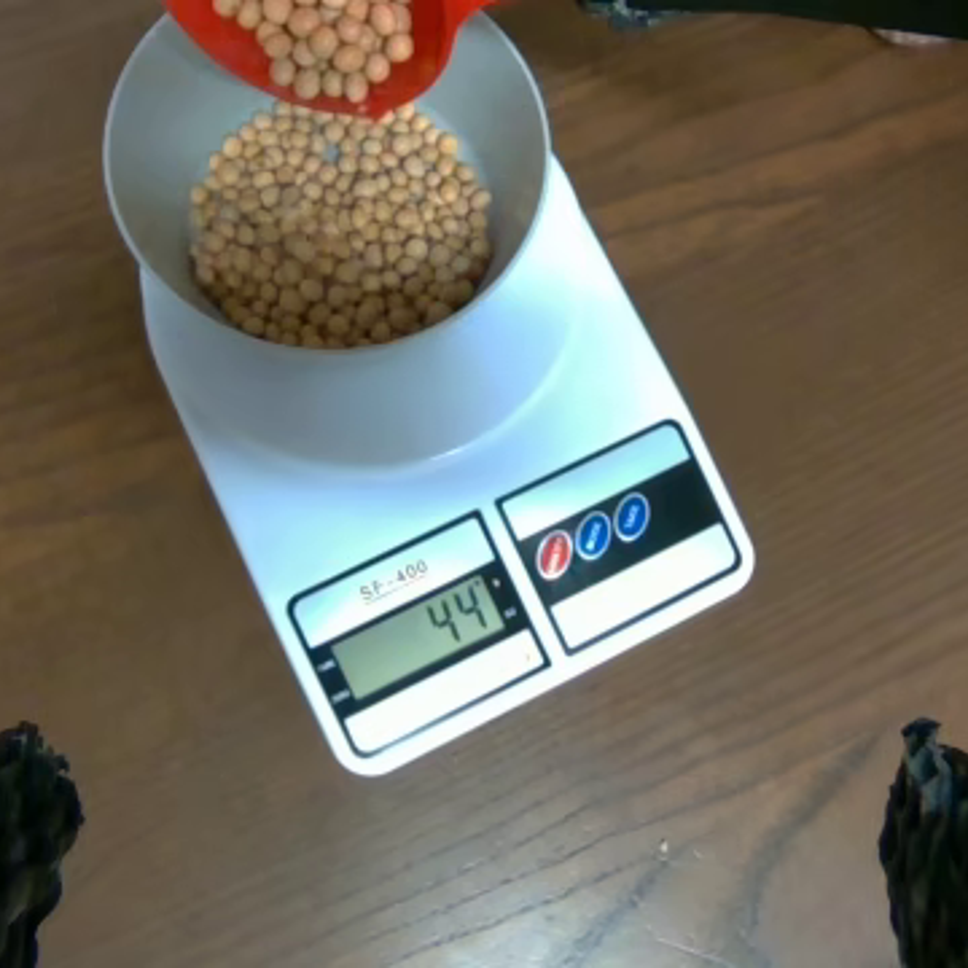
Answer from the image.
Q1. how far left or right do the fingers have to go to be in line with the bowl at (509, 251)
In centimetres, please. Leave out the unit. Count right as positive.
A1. +0.7

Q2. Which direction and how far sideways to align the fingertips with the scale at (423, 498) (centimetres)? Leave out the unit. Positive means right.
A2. -1.9

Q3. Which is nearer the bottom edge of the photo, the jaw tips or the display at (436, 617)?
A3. the jaw tips

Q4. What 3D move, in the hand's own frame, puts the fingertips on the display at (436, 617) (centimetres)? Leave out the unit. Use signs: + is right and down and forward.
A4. [-1.5, +8.8, +16.1]

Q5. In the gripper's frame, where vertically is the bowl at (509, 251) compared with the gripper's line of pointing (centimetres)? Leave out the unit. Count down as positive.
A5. -2.1

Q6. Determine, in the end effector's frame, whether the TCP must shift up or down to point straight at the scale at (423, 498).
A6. down

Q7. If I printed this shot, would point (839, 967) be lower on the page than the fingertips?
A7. yes

